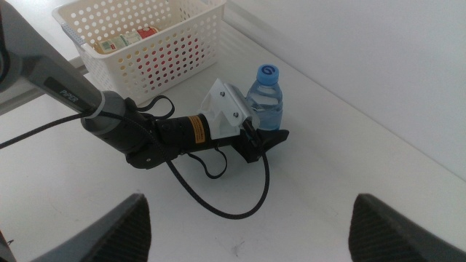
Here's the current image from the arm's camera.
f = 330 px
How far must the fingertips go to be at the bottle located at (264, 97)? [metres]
It measures 0.387m.
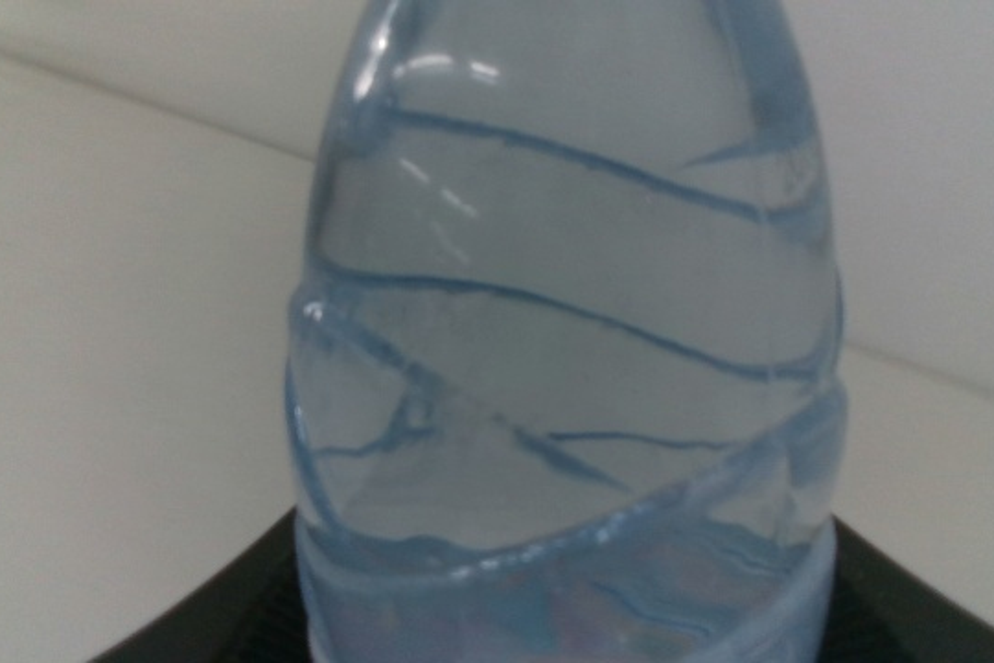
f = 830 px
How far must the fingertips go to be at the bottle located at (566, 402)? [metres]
It measures 0.141m.
